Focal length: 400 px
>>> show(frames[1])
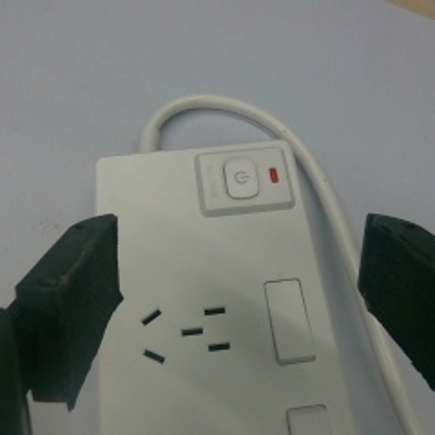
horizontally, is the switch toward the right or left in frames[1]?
right
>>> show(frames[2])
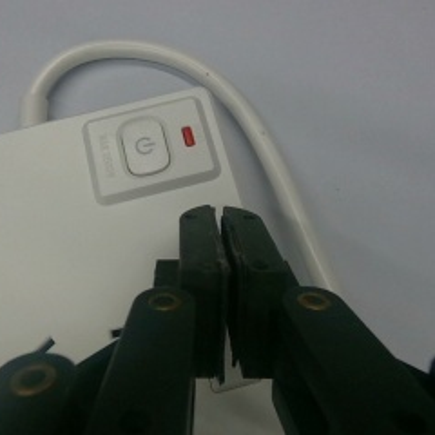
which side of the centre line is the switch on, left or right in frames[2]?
left
